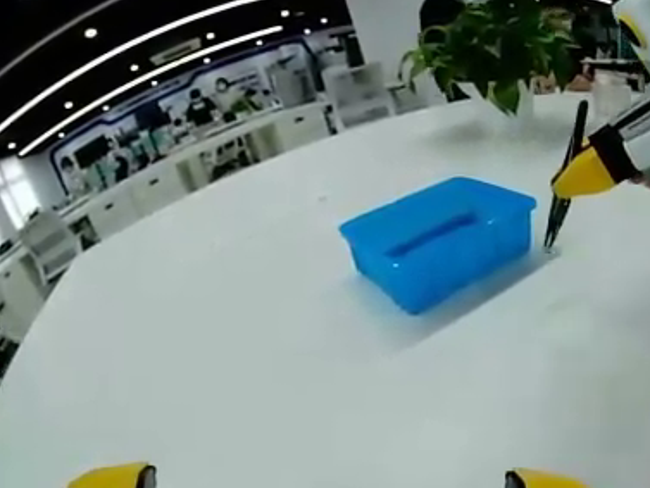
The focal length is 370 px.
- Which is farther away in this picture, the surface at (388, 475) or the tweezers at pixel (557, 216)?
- the tweezers at pixel (557, 216)
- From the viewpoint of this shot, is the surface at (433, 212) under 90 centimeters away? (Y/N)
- Y
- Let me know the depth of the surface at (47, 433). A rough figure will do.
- roughly 28 centimeters
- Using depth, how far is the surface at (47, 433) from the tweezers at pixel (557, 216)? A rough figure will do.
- roughly 55 centimeters
